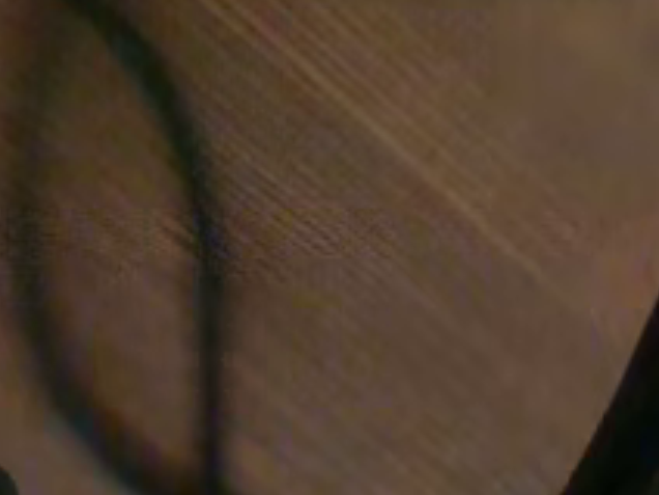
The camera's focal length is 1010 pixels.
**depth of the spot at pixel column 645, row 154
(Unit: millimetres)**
224 millimetres

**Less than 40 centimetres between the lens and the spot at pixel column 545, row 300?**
yes

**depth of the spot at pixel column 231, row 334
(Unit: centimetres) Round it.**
23 centimetres

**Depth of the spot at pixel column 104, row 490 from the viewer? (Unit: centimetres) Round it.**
23 centimetres

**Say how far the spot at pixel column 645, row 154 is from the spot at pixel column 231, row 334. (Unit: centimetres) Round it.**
10 centimetres

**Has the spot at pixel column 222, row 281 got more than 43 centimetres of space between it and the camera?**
no

